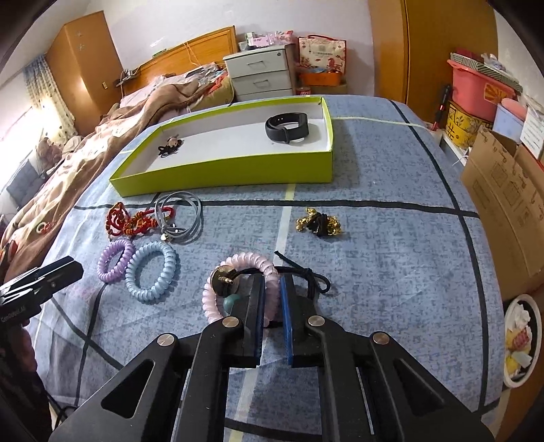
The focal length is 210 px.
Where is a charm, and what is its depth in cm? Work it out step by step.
Location: (322, 224)
Endpoints: (316, 235), (322, 213)
Span in the image = √((322 − 316)² + (235 − 213)²) = 23 px
Physical span ≈ 1.5 cm
Distance from the camera = focal length × physical span / span in the image = 210 × 1.5 / 23 = 13.7 cm
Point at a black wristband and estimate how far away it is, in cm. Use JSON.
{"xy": [276, 132], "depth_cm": 21.8}
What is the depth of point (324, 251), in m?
0.14
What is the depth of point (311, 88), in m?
1.24
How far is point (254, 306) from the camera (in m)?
0.09
